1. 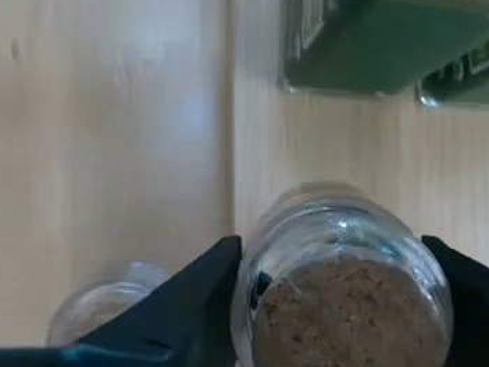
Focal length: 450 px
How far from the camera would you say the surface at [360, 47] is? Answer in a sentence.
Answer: From where the picture was taken, the surface at [360, 47] is about 111 millimeters away.
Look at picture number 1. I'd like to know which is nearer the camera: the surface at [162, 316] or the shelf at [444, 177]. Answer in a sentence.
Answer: Looking at the surface at [162, 316] and the shelf at [444, 177], the camera sits closer to the surface at [162, 316].
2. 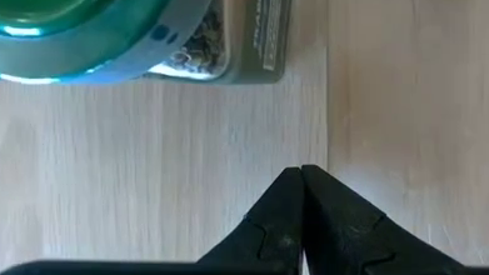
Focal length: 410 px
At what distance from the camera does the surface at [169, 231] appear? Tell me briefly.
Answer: The surface at [169, 231] is at a depth of 169 millimeters.
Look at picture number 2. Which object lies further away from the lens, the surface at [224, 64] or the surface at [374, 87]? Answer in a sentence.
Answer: Measured from the camera, the farther of the surface at [224, 64] and the surface at [374, 87] is the surface at [374, 87].
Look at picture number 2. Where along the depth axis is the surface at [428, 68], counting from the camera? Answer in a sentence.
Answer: The distance between the lens and the surface at [428, 68] is 178 millimeters.
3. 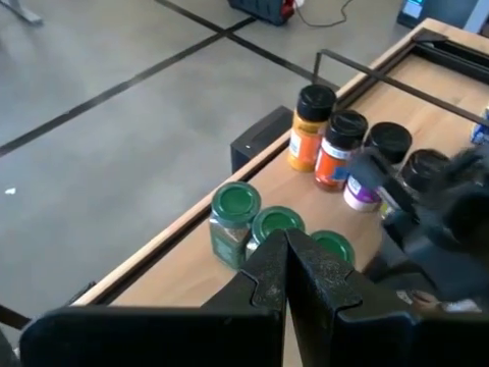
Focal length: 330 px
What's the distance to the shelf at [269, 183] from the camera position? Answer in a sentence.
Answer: The photo places the shelf at [269, 183] at a depth of 439 millimeters.
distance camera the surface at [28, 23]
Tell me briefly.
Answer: The scene depth at the surface at [28, 23] is 2481 millimeters.
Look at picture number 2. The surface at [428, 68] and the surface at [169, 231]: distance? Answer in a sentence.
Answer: The direct distance between the surface at [428, 68] and the surface at [169, 231] works out to 134 millimeters.
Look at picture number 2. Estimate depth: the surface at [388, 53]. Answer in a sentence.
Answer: The surface at [388, 53] has a depth from the camera of 181 millimeters.
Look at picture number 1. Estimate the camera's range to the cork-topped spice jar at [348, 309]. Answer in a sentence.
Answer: Along the camera's viewing axis, the cork-topped spice jar at [348, 309] is 66 millimeters out.
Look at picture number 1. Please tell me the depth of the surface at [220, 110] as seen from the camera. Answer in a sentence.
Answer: The distance between the lens and the surface at [220, 110] is 195 millimeters.
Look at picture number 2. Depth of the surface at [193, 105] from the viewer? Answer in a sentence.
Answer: By my estimate, the surface at [193, 105] is 159 millimeters from the camera.
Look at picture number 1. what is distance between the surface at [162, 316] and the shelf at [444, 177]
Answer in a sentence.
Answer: Going straight from the surface at [162, 316] to the shelf at [444, 177] covers 128 millimeters.
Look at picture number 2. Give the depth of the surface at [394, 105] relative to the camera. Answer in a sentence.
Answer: The distance between the lens and the surface at [394, 105] is 183 millimeters.
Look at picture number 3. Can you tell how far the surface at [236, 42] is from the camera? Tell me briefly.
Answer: The scene depth at the surface at [236, 42] is 2291 millimeters.
